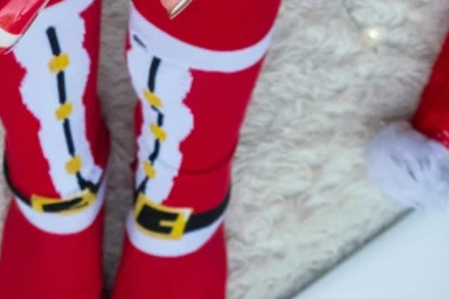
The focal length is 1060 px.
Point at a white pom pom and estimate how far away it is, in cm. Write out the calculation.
Pixel: (410, 167)
Edges: (375, 137), (446, 199)
Apparent size = √((446 - 375)² + (199 - 137)²) = 94 px
True size ≈ 6.1 cm
Depth = focal length × true size / apparent size = 1060 × 6.1 / 94 = 68.8 cm
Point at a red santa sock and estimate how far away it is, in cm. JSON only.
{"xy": [47, 184], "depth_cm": 65.9}
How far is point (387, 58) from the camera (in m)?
0.729
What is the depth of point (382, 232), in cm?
72.7
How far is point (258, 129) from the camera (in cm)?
73.2
